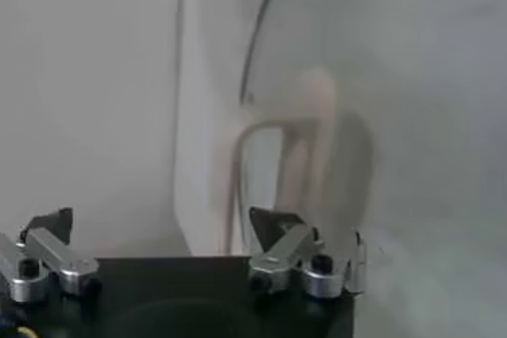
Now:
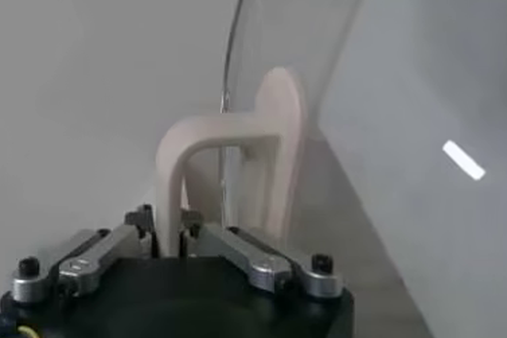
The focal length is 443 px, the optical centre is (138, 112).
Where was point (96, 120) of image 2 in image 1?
out of view
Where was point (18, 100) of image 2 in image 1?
out of view
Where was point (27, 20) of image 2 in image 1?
out of view
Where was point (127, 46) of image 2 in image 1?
out of view
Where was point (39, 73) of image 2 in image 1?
out of view
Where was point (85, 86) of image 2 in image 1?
out of view
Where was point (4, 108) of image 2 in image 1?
out of view
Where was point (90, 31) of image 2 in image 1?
out of view
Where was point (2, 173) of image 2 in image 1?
out of view
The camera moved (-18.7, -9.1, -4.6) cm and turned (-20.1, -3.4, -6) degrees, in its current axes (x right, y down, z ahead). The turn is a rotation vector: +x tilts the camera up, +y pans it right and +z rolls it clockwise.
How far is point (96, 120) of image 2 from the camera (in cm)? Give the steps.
Same point in image 1: out of view, so can't triangulate
Depth ≈ 67.6 cm
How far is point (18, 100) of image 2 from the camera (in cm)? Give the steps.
Same point in image 1: out of view, so can't triangulate
Depth ≈ 64.6 cm
